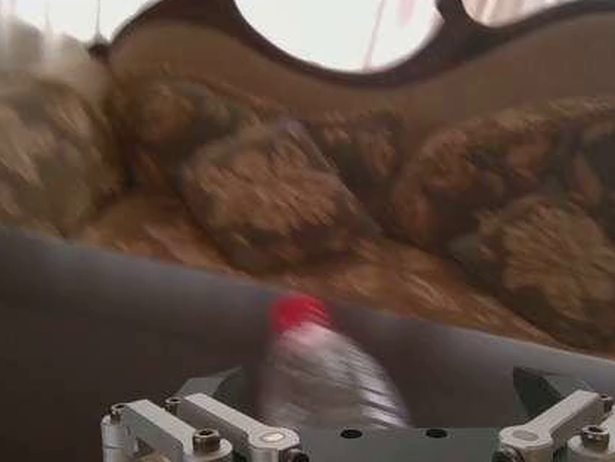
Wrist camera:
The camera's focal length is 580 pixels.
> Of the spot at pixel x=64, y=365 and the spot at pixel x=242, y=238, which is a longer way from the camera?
spot at pixel x=242, y=238
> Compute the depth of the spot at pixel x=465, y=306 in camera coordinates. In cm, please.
119.1
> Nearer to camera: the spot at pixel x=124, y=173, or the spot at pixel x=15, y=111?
spot at pixel x=15, y=111
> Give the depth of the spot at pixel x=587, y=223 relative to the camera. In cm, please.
131.7
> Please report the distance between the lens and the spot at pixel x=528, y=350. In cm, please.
42.6
